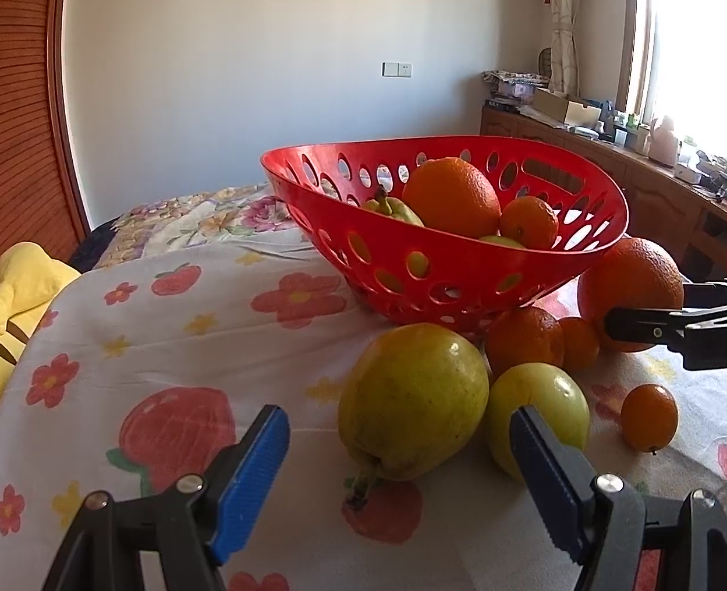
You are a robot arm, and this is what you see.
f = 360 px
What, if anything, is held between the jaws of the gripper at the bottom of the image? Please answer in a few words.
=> Nothing is held between them.
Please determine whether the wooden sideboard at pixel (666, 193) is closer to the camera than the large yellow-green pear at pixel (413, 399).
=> No.
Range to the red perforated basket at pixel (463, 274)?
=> 5.7 inches.
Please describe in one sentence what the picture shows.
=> The picture shows a red perforated basket containing fruit on a floral tablecloth, with more fruit lying around it and black gripper parts visible at the edges of the view.
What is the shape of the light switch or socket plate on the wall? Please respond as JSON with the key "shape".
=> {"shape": "rectangular"}
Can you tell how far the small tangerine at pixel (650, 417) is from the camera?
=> 5.0 inches.
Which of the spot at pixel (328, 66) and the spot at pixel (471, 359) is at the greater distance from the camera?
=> The spot at pixel (328, 66).
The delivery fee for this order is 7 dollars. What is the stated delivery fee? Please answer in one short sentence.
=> The delivery fee is 7 dollars.
